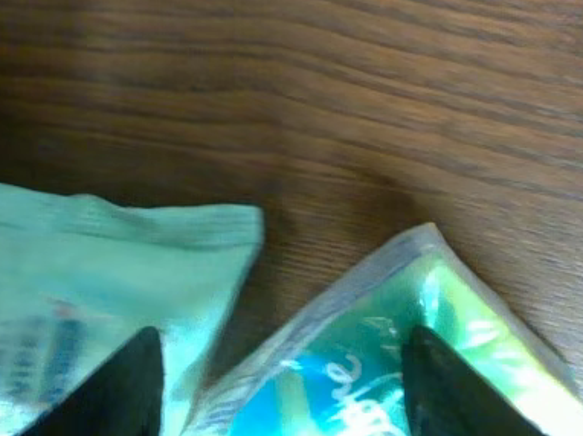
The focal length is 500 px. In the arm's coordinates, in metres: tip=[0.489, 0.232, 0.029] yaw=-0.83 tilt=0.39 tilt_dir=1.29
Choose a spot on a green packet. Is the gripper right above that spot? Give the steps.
Green packet: at (327, 374)
Where the gripper would land: (284, 340)
Offset right in the picture: about 0.009 m
Offset up in the picture: about -0.006 m
Picture right, in the arm's axes = (cos(yaw), sin(yaw)) = (cos(-0.83), sin(-0.83)) = (0.675, -0.738)
Picture up, in the arm's axes = (-sin(yaw), cos(yaw)) = (0.738, 0.675)
Move = offset right * picture right + offset up * picture up = 0.009 * (0.675, -0.738) + (-0.006) * (0.738, 0.675) = (0.002, -0.011) m
New position = tip + move = (0.489, 0.232) + (0.002, -0.011) = (0.491, 0.221) m
Length of the move = sqrt(0.002^2 + (-0.011)^2) = 0.011 m
Lined up (within 0.02 m)? 0.011 < 0.02, so yes
